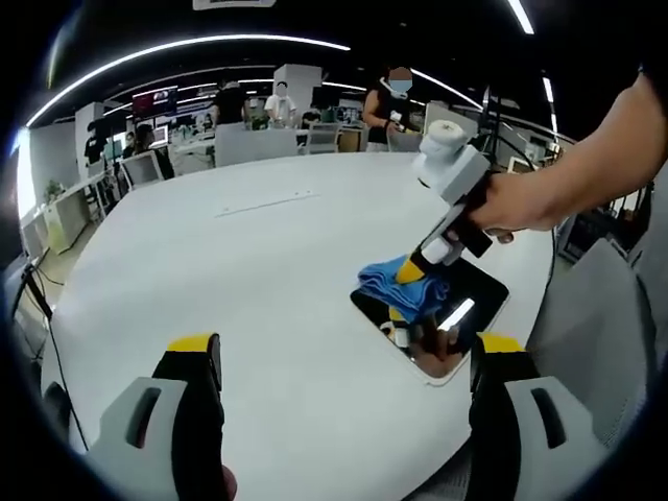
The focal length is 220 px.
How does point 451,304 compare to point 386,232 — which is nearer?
point 451,304

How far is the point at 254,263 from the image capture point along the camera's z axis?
35.2 cm

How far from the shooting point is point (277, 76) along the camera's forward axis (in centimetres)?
428.4

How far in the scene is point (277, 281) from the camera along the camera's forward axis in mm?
317

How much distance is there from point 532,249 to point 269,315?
646 millimetres

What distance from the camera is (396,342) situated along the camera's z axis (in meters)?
0.232

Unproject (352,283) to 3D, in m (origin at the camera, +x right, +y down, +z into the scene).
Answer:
(0.014, 0.050, 0.322)

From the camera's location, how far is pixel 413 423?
0.502 feet

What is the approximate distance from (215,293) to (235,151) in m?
1.068

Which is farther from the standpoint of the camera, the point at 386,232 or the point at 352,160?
the point at 352,160

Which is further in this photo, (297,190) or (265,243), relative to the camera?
(297,190)

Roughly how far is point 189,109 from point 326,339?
6259 millimetres

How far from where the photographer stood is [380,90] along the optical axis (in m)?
1.515

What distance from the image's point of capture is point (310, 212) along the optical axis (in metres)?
0.532

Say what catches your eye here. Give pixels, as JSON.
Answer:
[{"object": "dark rectangular mirror", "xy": [475, 297]}]

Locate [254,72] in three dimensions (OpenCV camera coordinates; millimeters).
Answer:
(-2294, -4593, 4023)

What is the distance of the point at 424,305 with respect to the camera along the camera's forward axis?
0.827ft

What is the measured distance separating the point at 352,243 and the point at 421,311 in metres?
0.203
